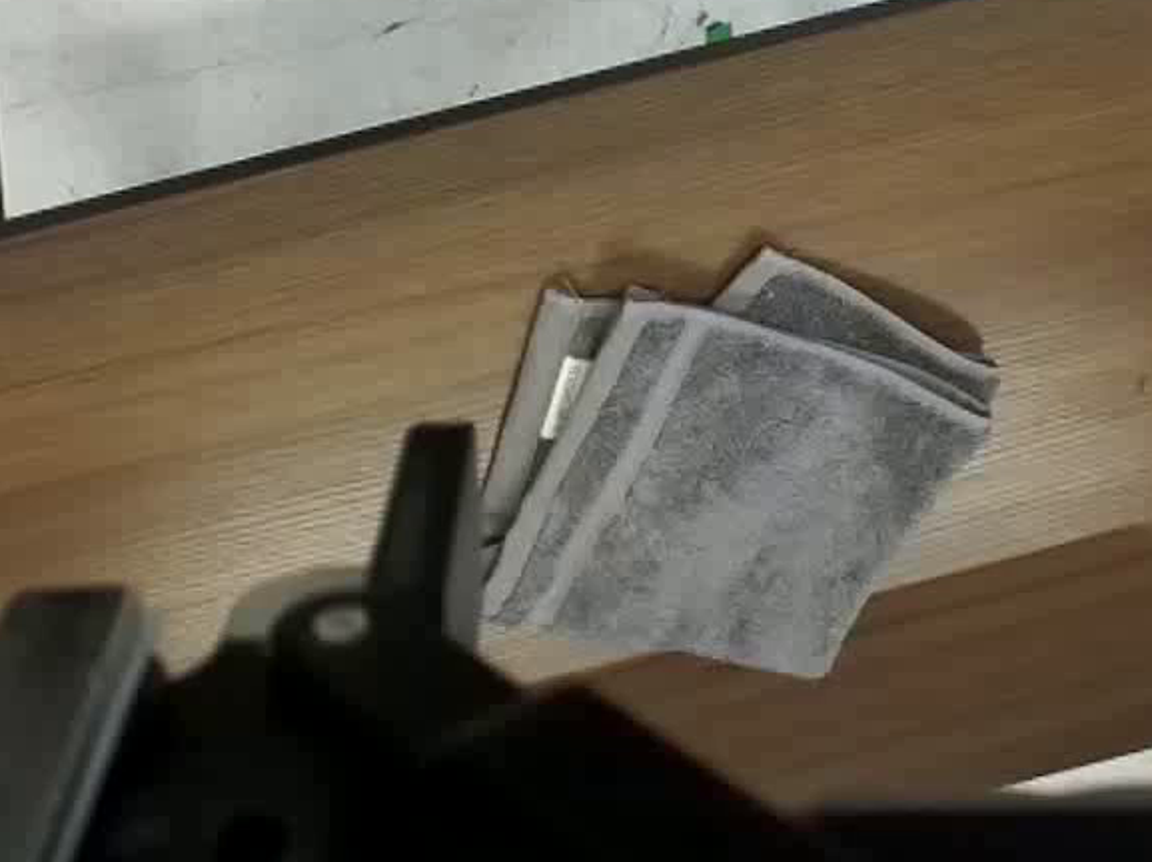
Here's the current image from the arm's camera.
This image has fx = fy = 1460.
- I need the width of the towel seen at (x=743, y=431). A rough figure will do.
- Roughly 19 centimeters.
